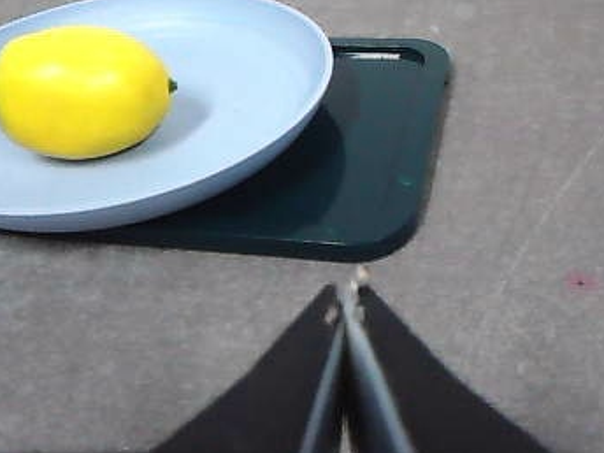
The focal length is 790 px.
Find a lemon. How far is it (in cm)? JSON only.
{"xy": [76, 92], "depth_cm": 31.6}
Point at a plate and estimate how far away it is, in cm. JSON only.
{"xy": [248, 58], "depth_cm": 40.0}
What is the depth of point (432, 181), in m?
0.33
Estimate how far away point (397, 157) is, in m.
0.34
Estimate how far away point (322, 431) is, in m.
0.10
